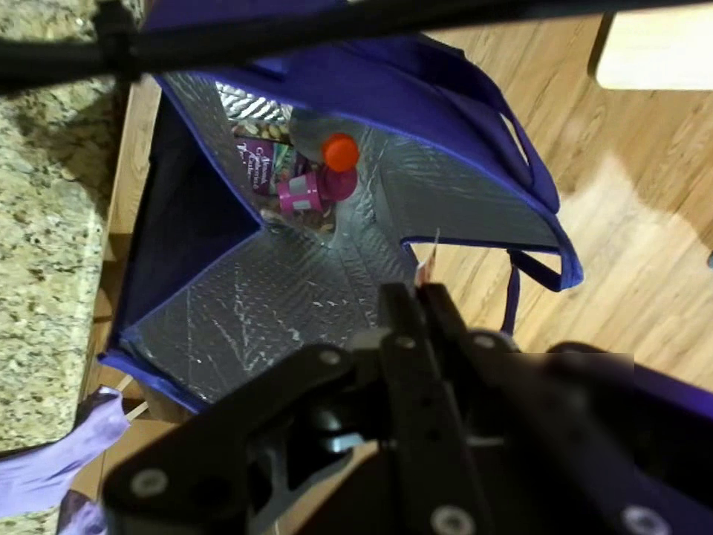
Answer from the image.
**How far is the spot at pixel x=693, y=143 to the spot at pixel x=573, y=221? In cm, please.**
About 35.8 centimetres

**Which is nearer to us in this shot, the spot at pixel x=693, y=143 or the spot at pixel x=327, y=151?**
The spot at pixel x=327, y=151

**camera to the spot at pixel x=464, y=120 distance pls
In cm, please.**
About 44.9 centimetres

**Which lies at the greater depth: the spot at pixel x=573, y=221 or the spot at pixel x=539, y=360?**
The spot at pixel x=573, y=221

**Has the spot at pixel x=601, y=300 got more than 100 centimetres of space between it and the camera? Answer yes or no.**
Yes

